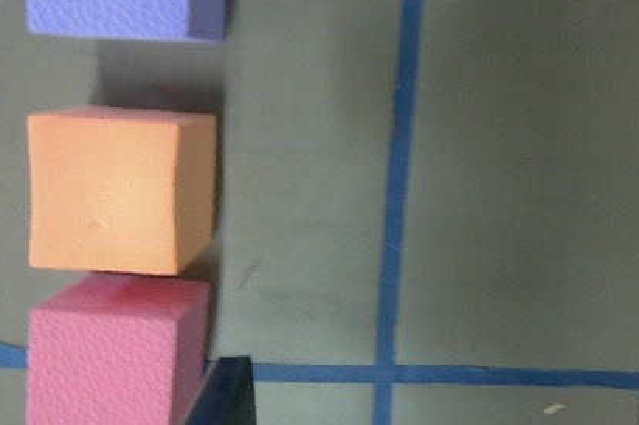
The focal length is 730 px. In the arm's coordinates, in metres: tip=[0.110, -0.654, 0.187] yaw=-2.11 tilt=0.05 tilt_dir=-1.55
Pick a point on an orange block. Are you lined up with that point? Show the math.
Orange block: at (123, 179)
Going straight down, the gripper lands at: (411, 208)
Error right in the picture ~ -0.114 m
Error up in the picture ~ 0.026 m
Picture right, in the arm's axes = (cos(yaw), sin(yaw)) = (cos(-2.11), sin(-2.11)) = (-0.513, -0.858)
Picture up, in the arm's axes = (-sin(yaw), cos(yaw)) = (0.858, -0.513)
Move = error right * picture right + error up * picture up = -0.114 * (-0.513, -0.858) + 0.026 * (0.858, -0.513) = (0.081, 0.084) m
New position = tip + move = (0.110, -0.654) + (0.081, 0.084) = (0.191, -0.570) m
Length of the move = sqrt(0.081**2 + 0.084**2) = 0.117 m
Lined up (within 0.02 m)? 0.117 >= 0.02, so no
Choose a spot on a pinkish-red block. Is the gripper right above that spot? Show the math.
Pinkish-red block: at (115, 346)
Going straight down, the gripper lands at: (411, 208)
Error right in the picture ~ -0.125 m
Error up in the picture ~ -0.044 m
Picture right, in the arm's axes = (cos(yaw), sin(yaw)) = (cos(-2.11), sin(-2.11)) = (-0.513, -0.858)
Picture up, in the arm's axes = (-sin(yaw), cos(yaw)) = (0.858, -0.513)
Move = error right * picture right + error up * picture up = -0.125 * (-0.513, -0.858) + (-0.044) * (0.858, -0.513) = (0.026, 0.130) m
New position = tip + move = (0.110, -0.654) + (0.026, 0.130) = (0.136, -0.524) m
Length of the move = sqrt(0.026**2 + 0.130**2) = 0.133 m
Lined up (within 0.02 m)? 0.133 >= 0.02, so no
